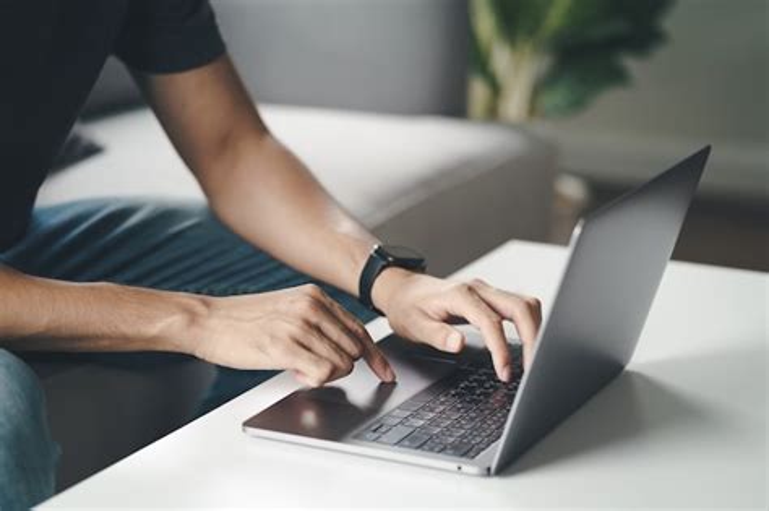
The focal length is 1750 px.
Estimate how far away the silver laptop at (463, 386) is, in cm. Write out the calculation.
Opposite edges: (243, 430), (709, 152)
Real span ~ 45.1 cm
Span in the image = sqrt((709 - 243)**2 + (430 - 152)**2) = 543 px
Depth = focal length * real span / span in the image = 1750 * 45.1 / 543 = 145.3 cm
